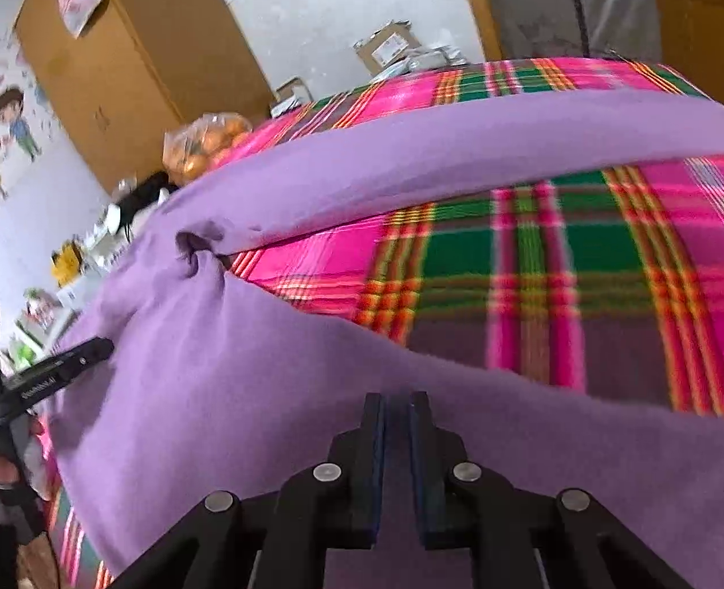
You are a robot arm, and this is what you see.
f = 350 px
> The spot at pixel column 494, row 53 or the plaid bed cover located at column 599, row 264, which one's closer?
the plaid bed cover located at column 599, row 264
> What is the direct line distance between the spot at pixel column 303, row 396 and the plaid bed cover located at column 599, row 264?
5.8 inches
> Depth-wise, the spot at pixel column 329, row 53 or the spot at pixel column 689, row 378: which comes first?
the spot at pixel column 689, row 378
